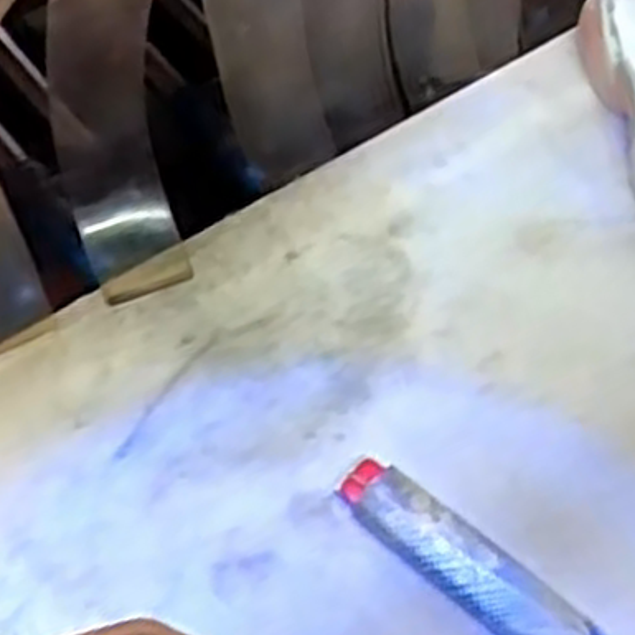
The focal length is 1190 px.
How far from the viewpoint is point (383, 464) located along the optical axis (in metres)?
0.507

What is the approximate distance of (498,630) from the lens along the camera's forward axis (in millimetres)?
472

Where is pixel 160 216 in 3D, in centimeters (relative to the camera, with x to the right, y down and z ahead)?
(-7.4, -4.8, 56.7)

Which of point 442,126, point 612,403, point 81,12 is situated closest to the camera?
point 81,12

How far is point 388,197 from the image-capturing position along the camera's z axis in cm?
58.6

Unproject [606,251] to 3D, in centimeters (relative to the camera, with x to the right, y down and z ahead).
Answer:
(14.0, -3.2, 57.1)

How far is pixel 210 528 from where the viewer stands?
1.609 ft

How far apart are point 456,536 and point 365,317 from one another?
116 millimetres

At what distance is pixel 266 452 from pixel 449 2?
0.252 metres

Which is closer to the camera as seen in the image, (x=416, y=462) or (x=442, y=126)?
(x=416, y=462)

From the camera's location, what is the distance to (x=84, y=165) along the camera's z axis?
0.556 meters

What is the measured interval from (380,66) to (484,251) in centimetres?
11.2

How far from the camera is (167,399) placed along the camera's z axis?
52.4 centimetres

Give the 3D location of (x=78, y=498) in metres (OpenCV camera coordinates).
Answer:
(-0.098, 0.074, 0.497)

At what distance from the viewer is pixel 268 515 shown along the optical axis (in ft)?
1.625

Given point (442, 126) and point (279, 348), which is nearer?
point (279, 348)

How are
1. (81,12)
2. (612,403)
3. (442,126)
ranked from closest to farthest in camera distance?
(81,12), (612,403), (442,126)

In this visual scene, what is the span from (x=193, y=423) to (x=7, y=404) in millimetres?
80

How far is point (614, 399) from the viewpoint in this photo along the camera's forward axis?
53.2 cm

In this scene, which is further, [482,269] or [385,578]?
[482,269]

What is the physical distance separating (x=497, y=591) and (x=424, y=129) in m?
0.248

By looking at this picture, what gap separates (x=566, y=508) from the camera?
0.506 meters

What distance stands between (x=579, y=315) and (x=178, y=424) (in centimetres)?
19.1
